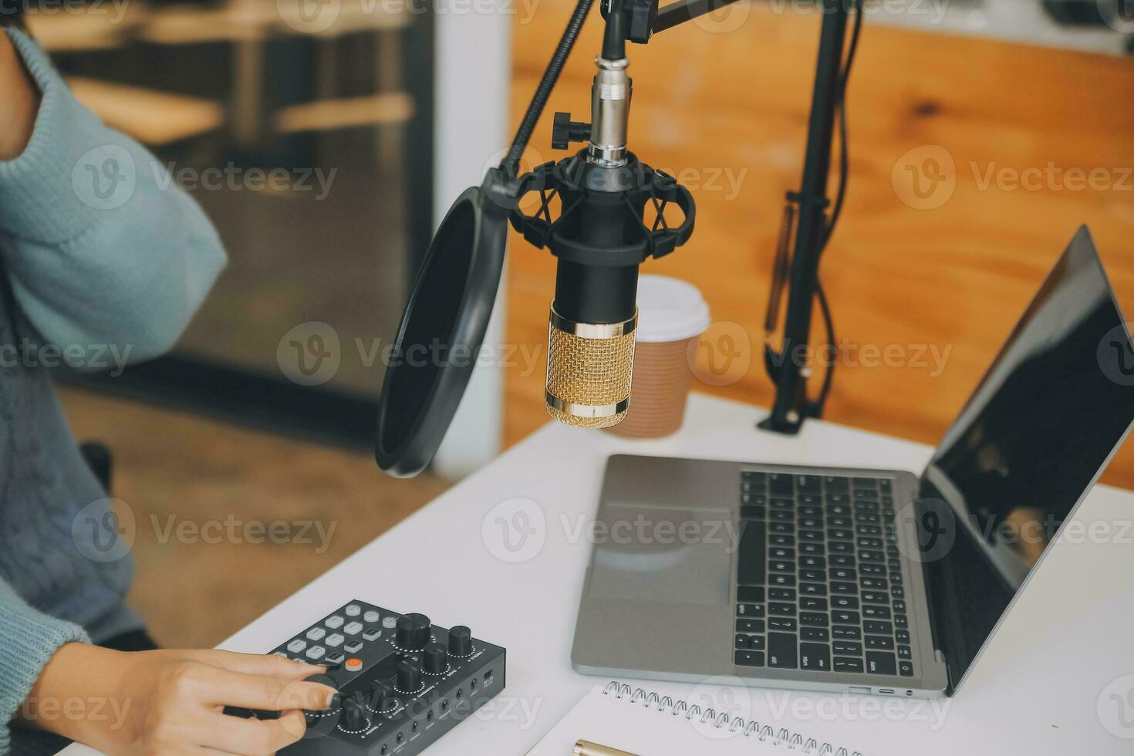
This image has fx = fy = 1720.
**Question:** How far is the paper coffee cup at [663, 356] from me, looking through this camera?
A: 138 centimeters
B: 253 centimeters
C: 75 centimeters
**Answer:** A

**Question:** From the camera's point of view, is the laptop keyboard at [820, 576] more than 50 centimeters away?
A: Yes
B: No
**Answer:** A

**Question:** Is the distance from the camera to point [117, 157] greater than the distance to the pop filter at [440, 332]?
A: Yes
B: No
**Answer:** A

**Question:** Give me the range from the camera to the condenser microphone at [591, 342].
A: 97 centimeters
B: 64 centimeters
**Answer:** A

**Question:** I'd like the distance from the camera to point [779, 646].
A: 111 centimeters
B: 63 centimeters
**Answer:** A

**Question:** What distance separates the laptop keyboard at [820, 576] from the paper coffee cup at [663, 356]?
A: 14 centimeters
B: 27 centimeters
C: 52 centimeters
**Answer:** B

**Question:** Guess how far point [58, 296] is from the lens.
A: 128 centimeters
B: 375 centimeters
C: 640 centimeters
D: 219 centimeters
**Answer:** A

**Question:** How far does point [990, 62] lie from the point of view of this shot?
A: 160 centimeters
B: 294 centimeters
**Answer:** A

